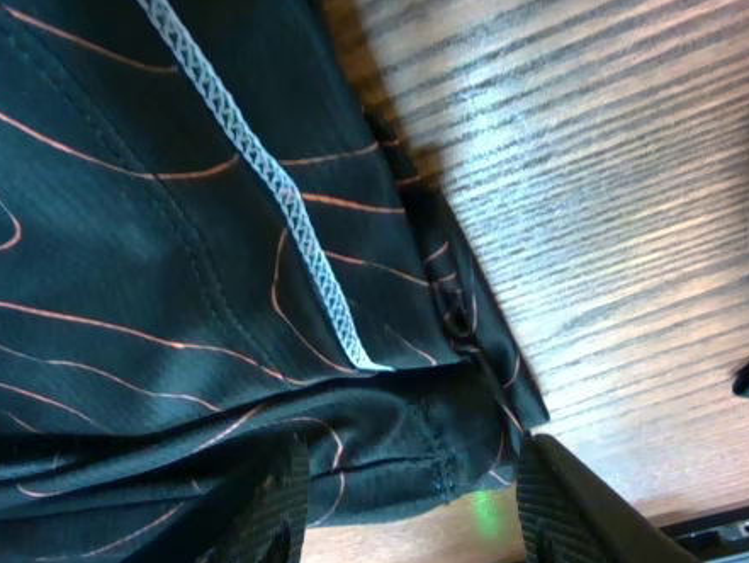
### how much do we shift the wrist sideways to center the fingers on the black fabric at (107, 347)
Just about 6.2 cm to the left.

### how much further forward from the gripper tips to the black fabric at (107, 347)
Close to 2.2 cm.

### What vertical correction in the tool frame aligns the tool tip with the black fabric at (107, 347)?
0.8 cm up in the wrist view.

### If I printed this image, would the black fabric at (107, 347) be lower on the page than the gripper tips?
No.

